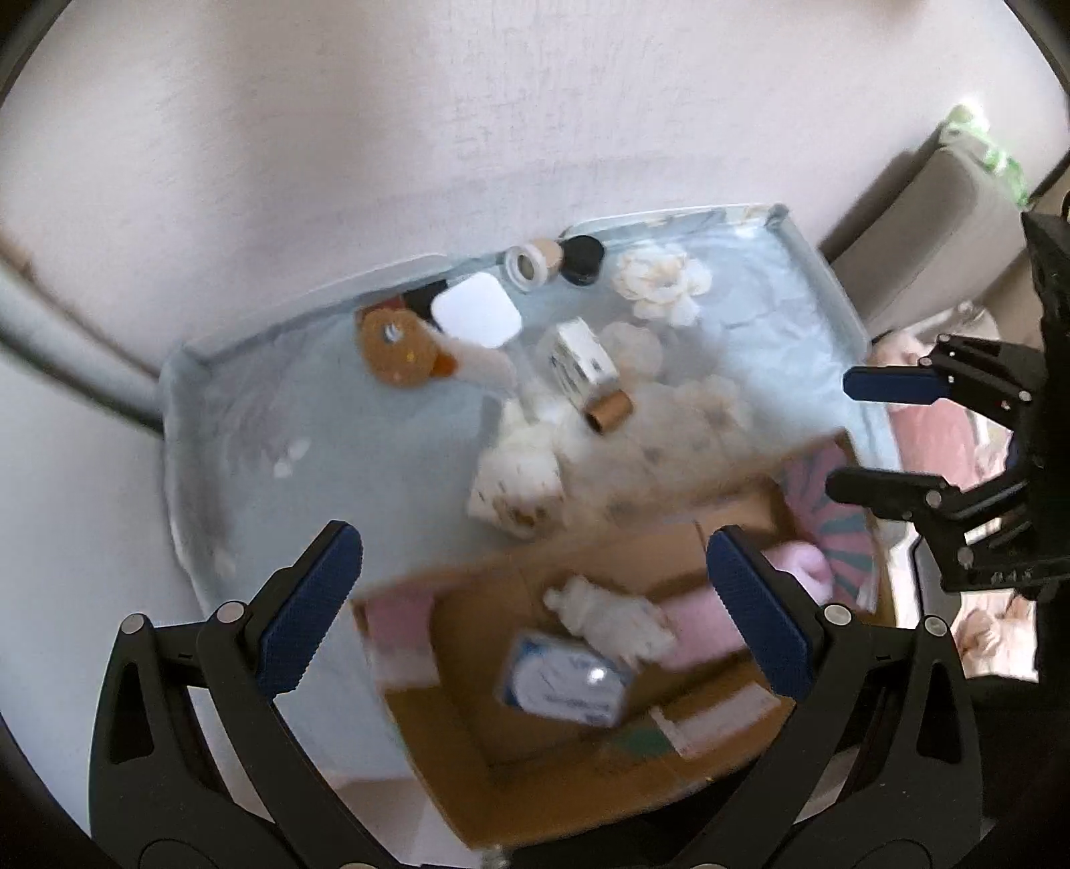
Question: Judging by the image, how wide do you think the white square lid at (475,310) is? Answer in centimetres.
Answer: 5.6cm

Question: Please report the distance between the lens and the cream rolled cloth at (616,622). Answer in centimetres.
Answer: 23.6cm

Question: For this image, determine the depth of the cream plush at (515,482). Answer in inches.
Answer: 10.9in

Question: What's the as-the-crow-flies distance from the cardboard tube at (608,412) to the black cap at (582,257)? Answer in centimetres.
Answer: 11.9cm

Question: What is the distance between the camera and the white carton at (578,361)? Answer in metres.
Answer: 0.283m

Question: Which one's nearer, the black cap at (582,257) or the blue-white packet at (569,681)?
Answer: The blue-white packet

